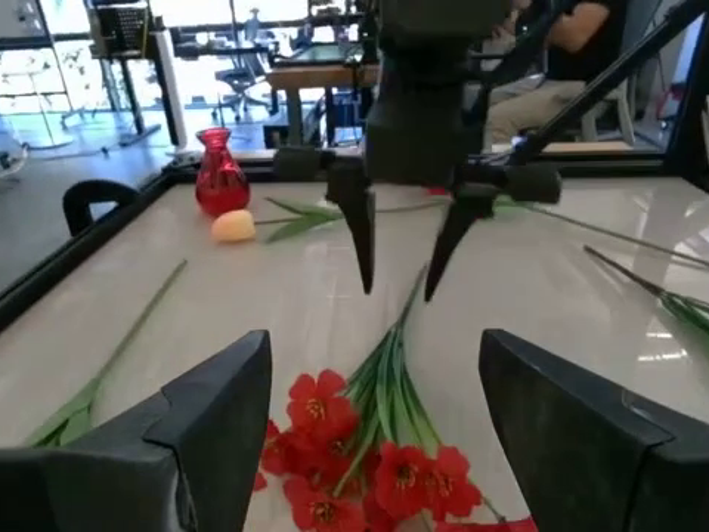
* **viewer distance to pixel [531, 315]:** 40.5 centimetres.
* **pixel [73, 420] depth from viewpoint:** 29.7 centimetres.
* **pixel [90, 84] camera range:** 442.7 centimetres.
